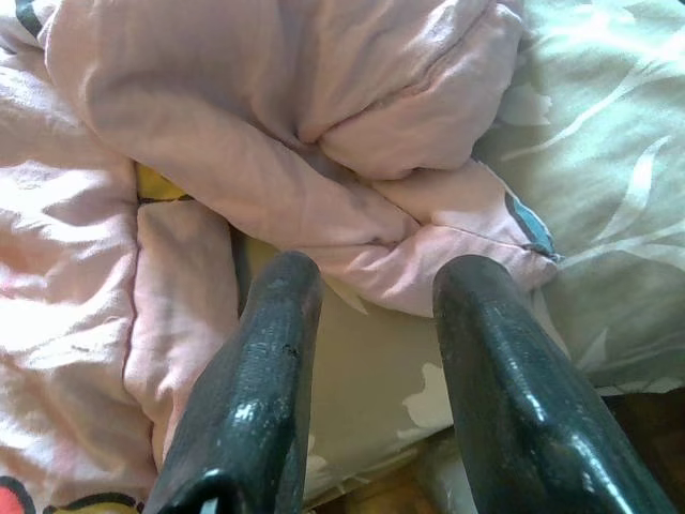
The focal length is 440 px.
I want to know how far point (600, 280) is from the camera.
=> 213 mm.
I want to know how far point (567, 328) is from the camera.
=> 219 mm.
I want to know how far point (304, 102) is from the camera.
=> 194 mm.
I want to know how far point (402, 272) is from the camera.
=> 199 mm.
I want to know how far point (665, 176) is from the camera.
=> 212 mm.
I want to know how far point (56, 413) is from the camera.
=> 187 mm.
